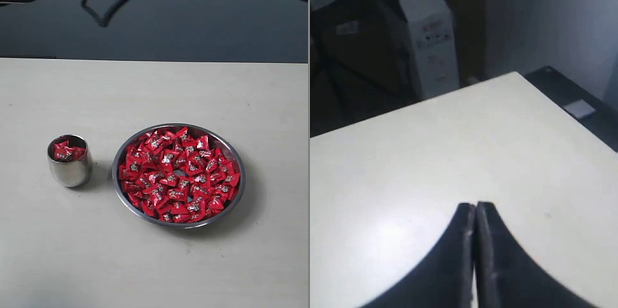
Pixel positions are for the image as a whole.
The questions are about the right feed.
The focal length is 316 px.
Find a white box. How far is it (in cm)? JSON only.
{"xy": [429, 45], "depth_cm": 148.0}
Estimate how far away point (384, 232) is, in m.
0.513
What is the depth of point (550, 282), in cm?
6.9
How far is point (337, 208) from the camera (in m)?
0.552
